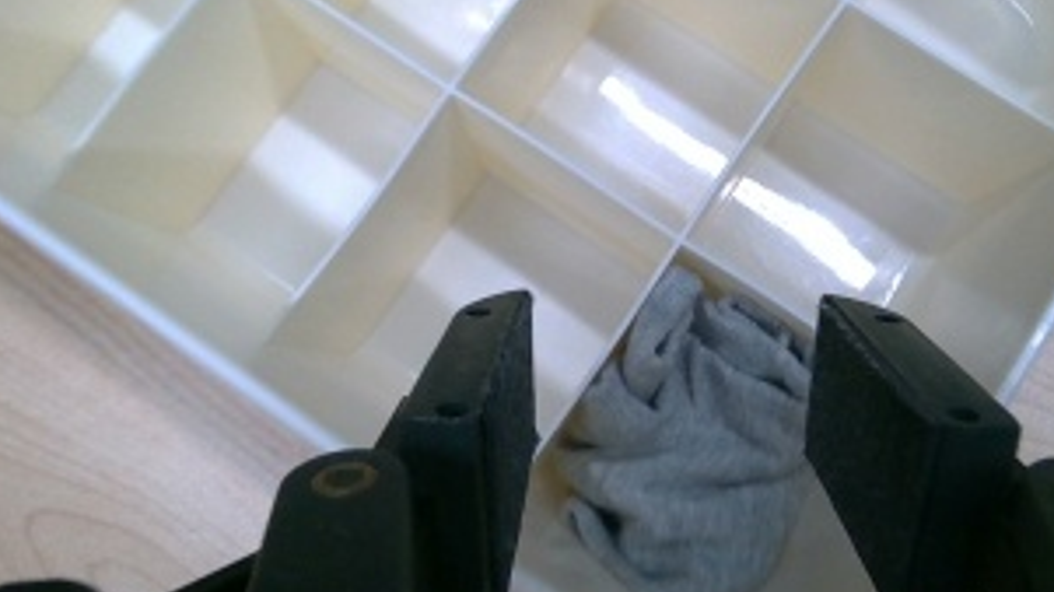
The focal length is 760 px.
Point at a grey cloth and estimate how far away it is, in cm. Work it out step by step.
Pixel: (691, 453)
Edges: (581, 396), (801, 505)
Apparent size = sqrt((801 - 581)^2 + (505 - 396)^2) = 246 px
Physical size: about 5.4 cm
Distance = focal length * physical size / apparent size = 760 * 5.4 / 246 = 16.7 cm
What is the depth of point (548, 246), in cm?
20.1
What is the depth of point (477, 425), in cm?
7.2
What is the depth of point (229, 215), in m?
0.20
